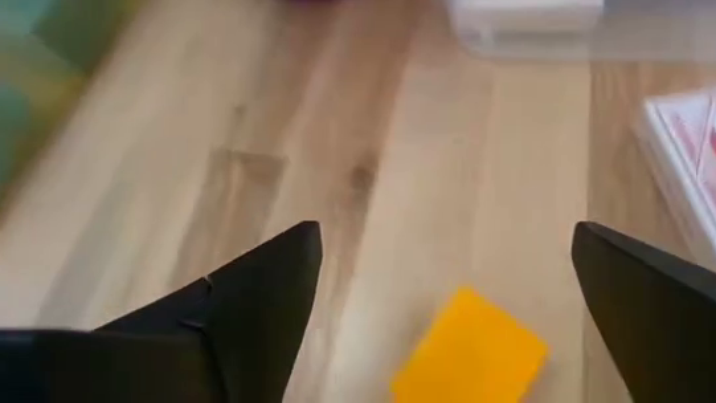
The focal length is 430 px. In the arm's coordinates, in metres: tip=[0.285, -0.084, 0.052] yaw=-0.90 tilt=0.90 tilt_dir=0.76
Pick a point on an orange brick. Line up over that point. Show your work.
Orange brick: pixel (470, 350)
Going straight down, the gripper lands at: (459, 302)
Error right in the picture ~ 0.002 m
Error up in the picture ~ -0.021 m
Picture right, in the arm's axes = (cos(yaw), sin(yaw)) = (cos(-0.90), sin(-0.90)) = (0.622, -0.783)
Picture up, in the arm's axes = (-sin(yaw), cos(yaw)) = (0.783, 0.622)
Move = error right * picture right + error up * picture up = 0.002 * (0.622, -0.783) + (-0.021) * (0.783, 0.622) = (-0.015, -0.015) m
Target = tip + move = (0.285, -0.084) + (-0.015, -0.015) = (0.270, -0.099) m
Length of the move = sqrt((-0.015)**2 + (-0.015)**2) = 0.021 m
Already lined up (within 0.02 m)? 0.021 >= 0.02, so no
